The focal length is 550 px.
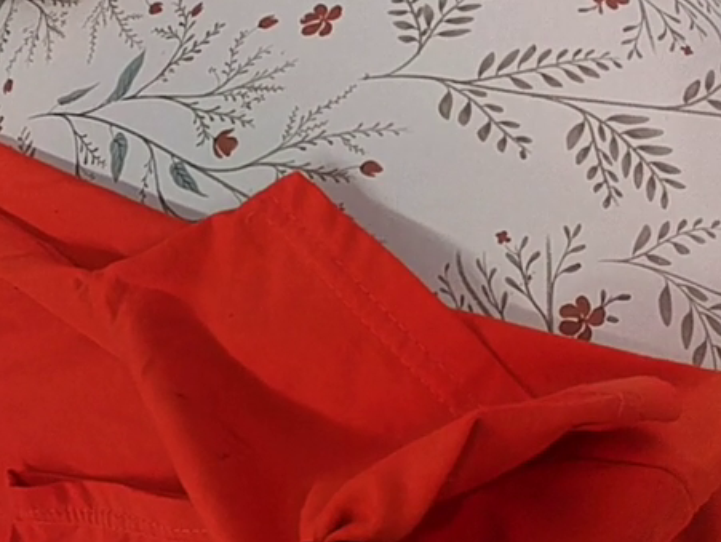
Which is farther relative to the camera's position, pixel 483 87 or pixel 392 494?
pixel 483 87

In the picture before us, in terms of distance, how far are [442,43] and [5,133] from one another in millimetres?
230

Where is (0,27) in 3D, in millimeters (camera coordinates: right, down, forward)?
(-233, -163, 280)

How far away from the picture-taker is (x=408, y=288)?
0.148 meters

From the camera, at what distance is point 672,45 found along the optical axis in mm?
151

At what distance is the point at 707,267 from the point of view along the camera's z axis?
0.443 ft

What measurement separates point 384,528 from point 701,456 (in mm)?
82

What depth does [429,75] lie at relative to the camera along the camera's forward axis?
0.174 m

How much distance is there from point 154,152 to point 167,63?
0.144ft

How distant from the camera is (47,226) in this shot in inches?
8.26

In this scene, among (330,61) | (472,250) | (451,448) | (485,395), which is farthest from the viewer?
(330,61)

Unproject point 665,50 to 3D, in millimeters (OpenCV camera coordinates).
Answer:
(102, -73, 151)

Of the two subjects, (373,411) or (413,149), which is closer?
(373,411)

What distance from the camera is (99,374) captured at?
0.604ft

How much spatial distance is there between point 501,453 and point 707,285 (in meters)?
0.081

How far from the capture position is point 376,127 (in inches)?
6.92

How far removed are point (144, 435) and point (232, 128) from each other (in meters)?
0.115

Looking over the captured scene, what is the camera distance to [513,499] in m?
0.128

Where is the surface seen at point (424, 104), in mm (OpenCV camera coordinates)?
(21, -54, 173)

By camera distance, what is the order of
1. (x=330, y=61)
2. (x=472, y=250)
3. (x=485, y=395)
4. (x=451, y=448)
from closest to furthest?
1. (x=451, y=448)
2. (x=485, y=395)
3. (x=472, y=250)
4. (x=330, y=61)

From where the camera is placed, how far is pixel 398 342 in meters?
0.146

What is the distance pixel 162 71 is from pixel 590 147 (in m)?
0.173
